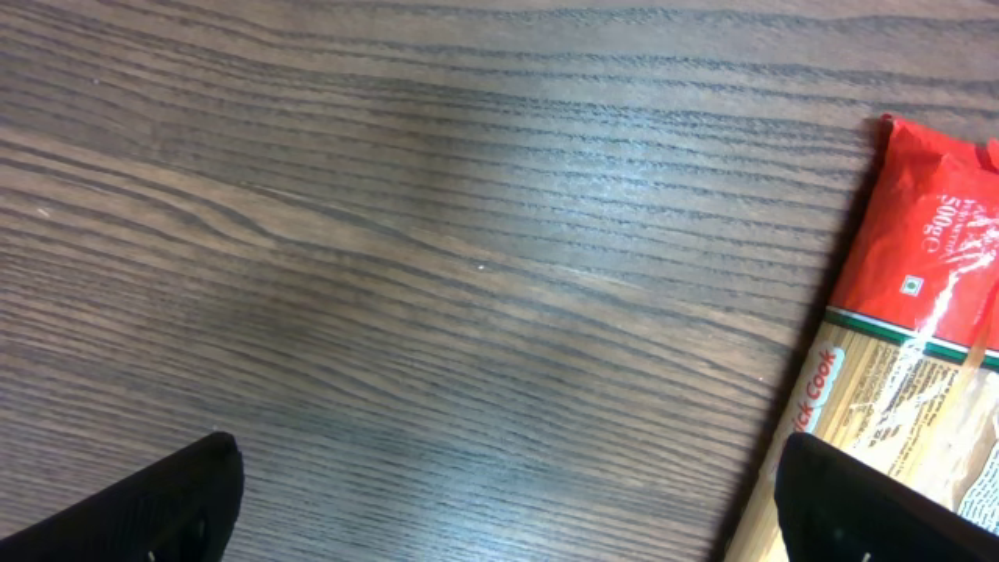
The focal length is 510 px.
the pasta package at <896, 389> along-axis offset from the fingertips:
0.06 metres
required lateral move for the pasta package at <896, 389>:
Right
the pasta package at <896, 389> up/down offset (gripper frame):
Down 0.03 metres
